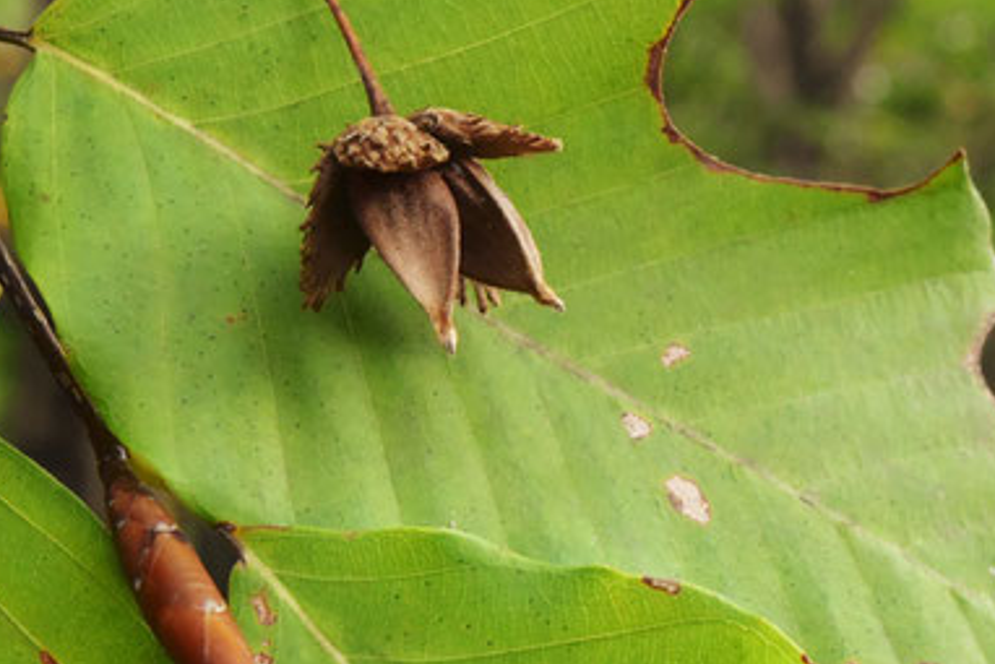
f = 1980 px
What distance is the beech nut husk seen at x=423, y=212 from the camera at?

4.5 inches

I want to know how far the point at x=483, y=394 is from the camera.

4.8 inches

How far away from the viewer does the point at x=394, y=641 sit?

4.3 inches

What's the straight distance from the point at x=556, y=24 over to the point at x=483, y=394?

0.9 inches

How far off is the point at x=829, y=264 from whoever took this picture?

5.1 inches

What's the camera depth reading for the point at x=556, y=24?

4.9 inches

